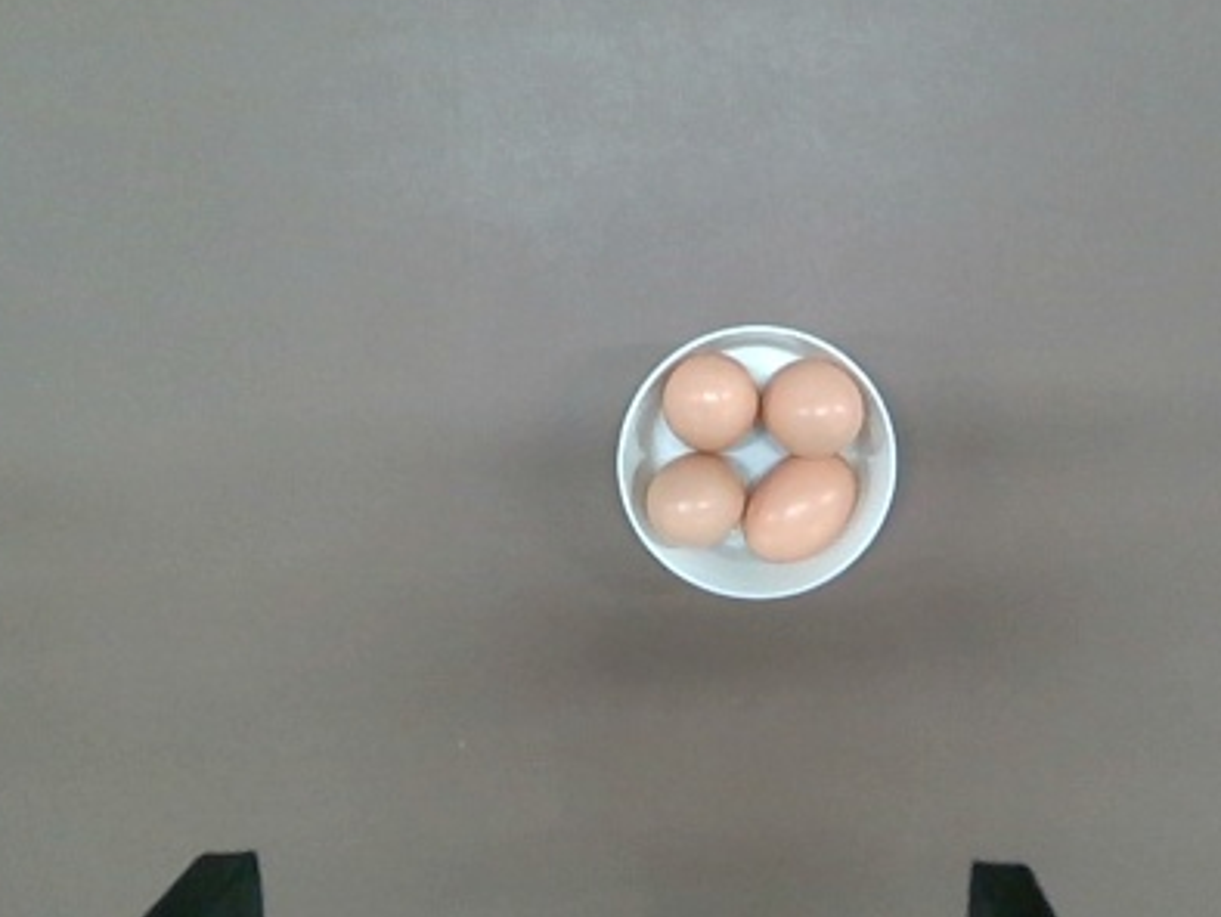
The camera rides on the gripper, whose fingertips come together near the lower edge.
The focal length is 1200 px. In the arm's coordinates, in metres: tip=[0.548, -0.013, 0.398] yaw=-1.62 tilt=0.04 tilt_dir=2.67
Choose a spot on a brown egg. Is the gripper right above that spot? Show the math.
Brown egg: pixel (797, 515)
Spot straight below the gripper: (687, 458)
Offset right in the image ≈ 0.046 m
Offset up in the image ≈ -0.023 m
Image right, in the arm's axes = (cos(yaw), sin(yaw)) = (cos(-1.62), sin(-1.62)) = (-0.049, -0.999)
Image up, in the arm's axes = (-sin(yaw), cos(yaw)) = (0.999, -0.049)
Move = offset right × image right + offset up × image up = 0.046 × (-0.049, -0.999) + (-0.023) × (0.999, -0.049) = (-0.025, -0.045) m
Goal = tip + move = (0.548, -0.013) + (-0.025, -0.045) = (0.523, -0.058) m
Length of the move = √((-0.025)² + (-0.045)²) = 0.051 m
Lined up (within 0.02 m)? 0.051 ≥ 0.02, so no
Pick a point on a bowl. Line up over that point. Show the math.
Bowl: pixel (729, 568)
Spot straight below the gripper: (687, 458)
Offset right in the image ≈ 0.017 m
Offset up in the image ≈ -0.050 m
Image right, in the arm's axes = (cos(yaw), sin(yaw)) = (cos(-1.62), sin(-1.62)) = (-0.049, -0.999)
Image up, in the arm's axes = (-sin(yaw), cos(yaw)) = (0.999, -0.049)
Move = offset right × image right + offset up × image up = 0.017 × (-0.049, -0.999) + (-0.050) × (0.999, -0.049) = (-0.051, -0.015) m
Goal = tip + move = (0.548, -0.013) + (-0.051, -0.015) = (0.497, -0.028) m
Length of the move = √((-0.051)² + (-0.015)²) = 0.053 m
Lined up to begin with (within 0.02 m)? 0.053 ≥ 0.02, so no
